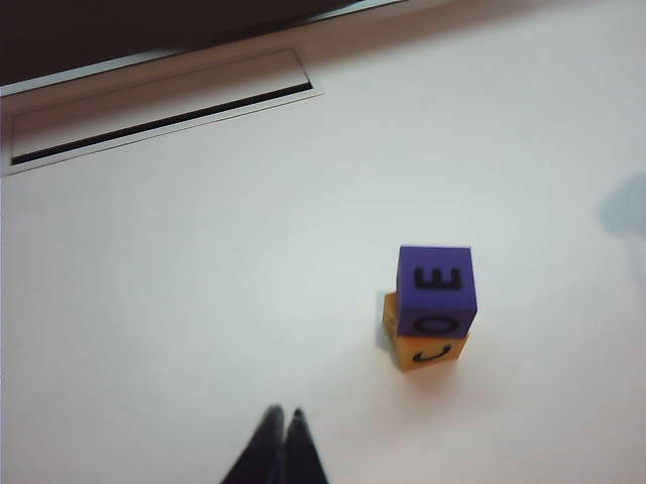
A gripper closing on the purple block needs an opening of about 2.0 inches.
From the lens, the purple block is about 12.4 inches away.
